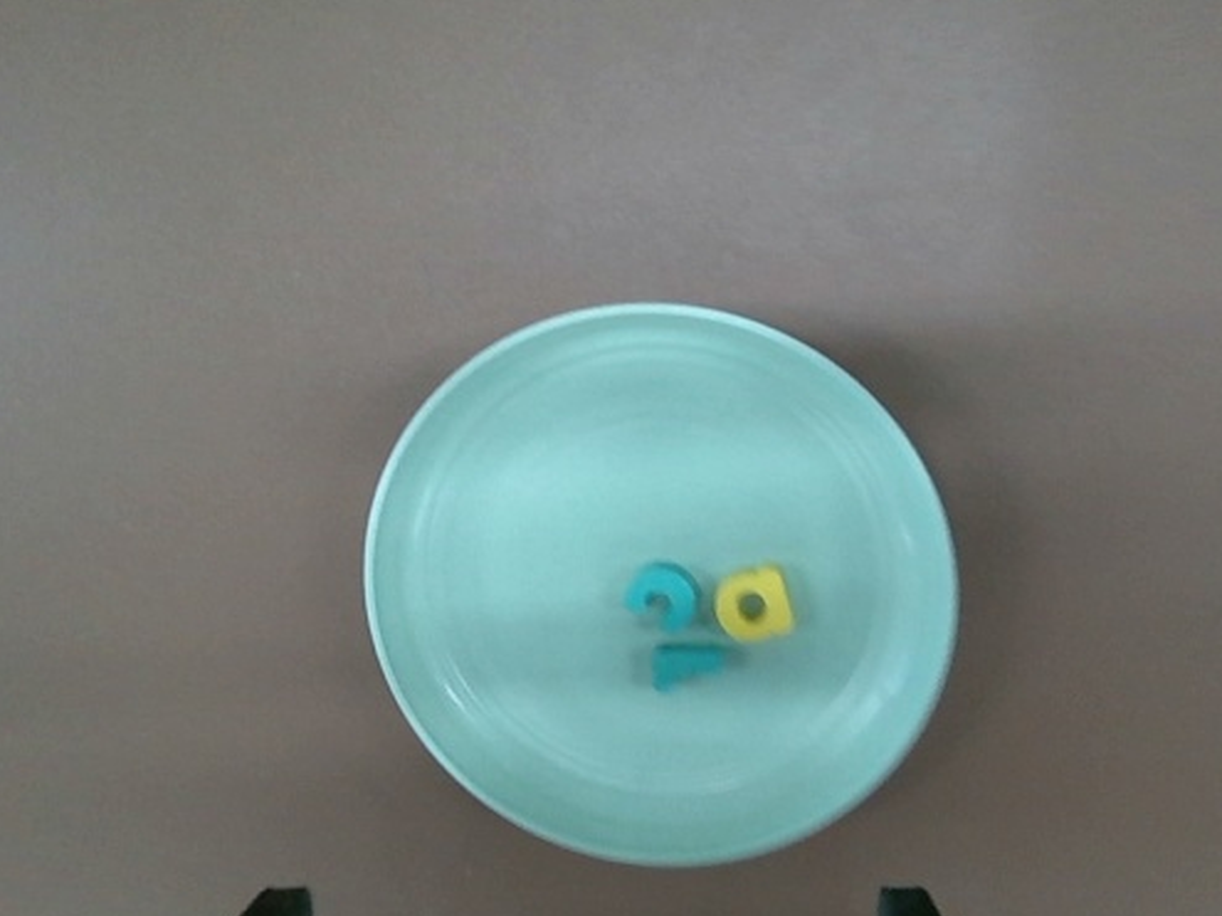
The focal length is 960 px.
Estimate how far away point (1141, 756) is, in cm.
34.6
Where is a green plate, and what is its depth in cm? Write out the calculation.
Pixel: (620, 438)
Endpoints: (366, 583), (956, 583)
Span in the image = 956 − 366 = 590 px
Real span ≈ 19.7 cm
Distance = focal length × real span / span in the image = 960 × 19.7 / 590 = 32.1 cm
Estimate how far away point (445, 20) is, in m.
0.30
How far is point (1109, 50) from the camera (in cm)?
28.4
